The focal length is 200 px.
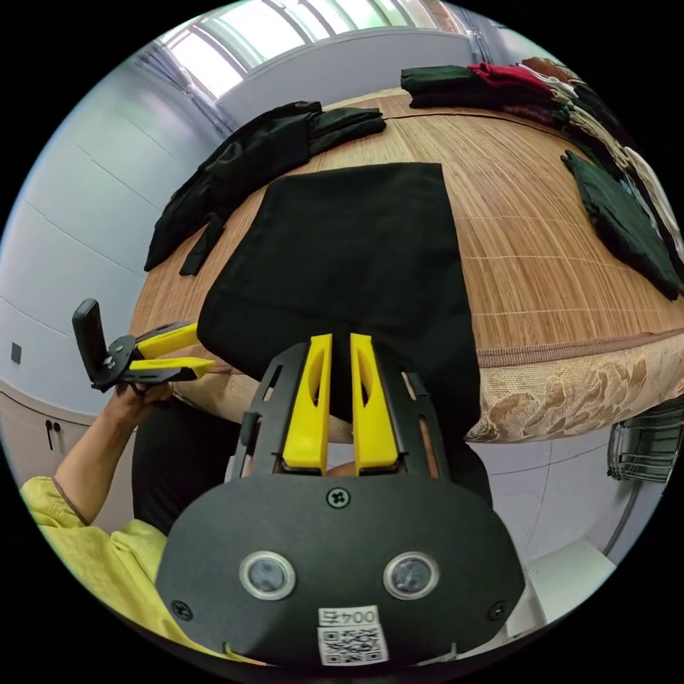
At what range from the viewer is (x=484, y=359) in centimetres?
17.6

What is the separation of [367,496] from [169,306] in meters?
0.79

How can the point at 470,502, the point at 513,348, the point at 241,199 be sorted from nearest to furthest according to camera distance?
1. the point at 470,502
2. the point at 513,348
3. the point at 241,199

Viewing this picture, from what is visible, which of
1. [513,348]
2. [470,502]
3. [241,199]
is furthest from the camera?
[241,199]

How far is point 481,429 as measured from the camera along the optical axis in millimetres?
177

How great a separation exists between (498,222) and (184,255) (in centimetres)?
99.7

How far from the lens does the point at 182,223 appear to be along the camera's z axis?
23.28 inches

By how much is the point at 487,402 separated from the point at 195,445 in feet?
2.07

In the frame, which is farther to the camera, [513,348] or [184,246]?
[184,246]

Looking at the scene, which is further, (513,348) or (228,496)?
(513,348)

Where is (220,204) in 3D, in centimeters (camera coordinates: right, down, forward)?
(-42.6, -49.5, 51.3)

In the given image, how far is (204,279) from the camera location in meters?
0.46

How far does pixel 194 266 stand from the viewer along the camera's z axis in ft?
1.64

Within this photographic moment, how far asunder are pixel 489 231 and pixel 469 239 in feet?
0.14

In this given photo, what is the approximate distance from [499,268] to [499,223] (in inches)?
3.81

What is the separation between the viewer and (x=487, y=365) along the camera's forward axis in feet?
0.57

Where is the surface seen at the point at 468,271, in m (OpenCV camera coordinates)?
(0.162, -0.094, 0.210)

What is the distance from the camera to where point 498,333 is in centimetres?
17.7

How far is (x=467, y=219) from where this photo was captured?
0.754 feet

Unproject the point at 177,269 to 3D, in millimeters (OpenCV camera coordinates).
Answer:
(-672, -309, 605)

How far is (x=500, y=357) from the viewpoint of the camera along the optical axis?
0.17 meters

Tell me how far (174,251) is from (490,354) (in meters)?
1.25
